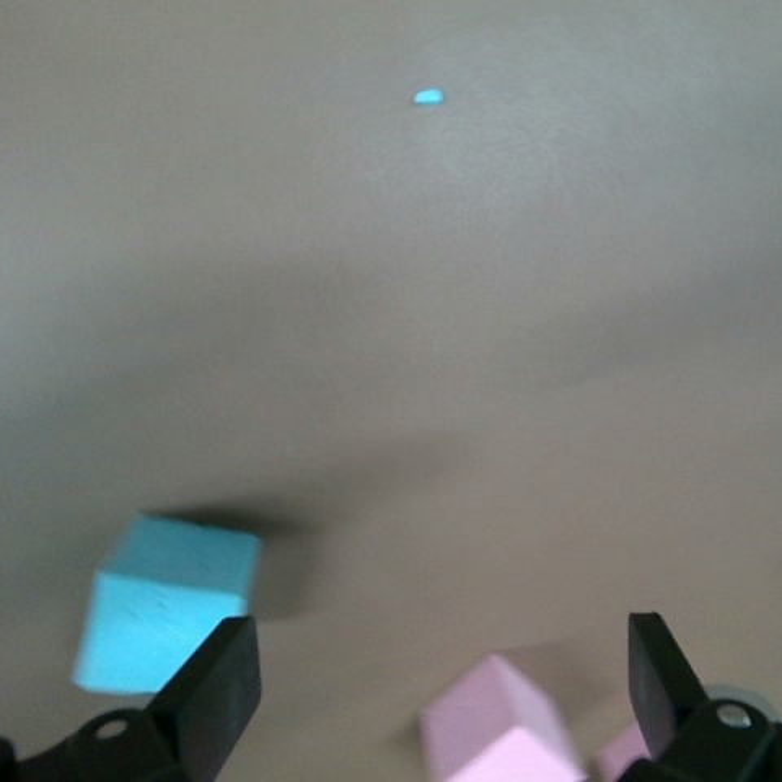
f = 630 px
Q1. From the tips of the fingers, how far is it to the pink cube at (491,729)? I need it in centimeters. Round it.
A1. I estimate 22 centimetres.

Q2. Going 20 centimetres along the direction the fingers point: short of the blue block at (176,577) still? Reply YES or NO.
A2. NO

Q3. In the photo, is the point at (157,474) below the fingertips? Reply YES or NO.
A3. NO.

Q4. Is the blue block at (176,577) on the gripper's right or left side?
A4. From what I can see, left.

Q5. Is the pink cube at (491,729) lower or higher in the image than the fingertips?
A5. In the image, the pink cube at (491,729) appears lower than the fingertips.

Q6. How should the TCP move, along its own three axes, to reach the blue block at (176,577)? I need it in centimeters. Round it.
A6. Go 13 centimetres left, 4 centimetres down and 12 centimetres forward.

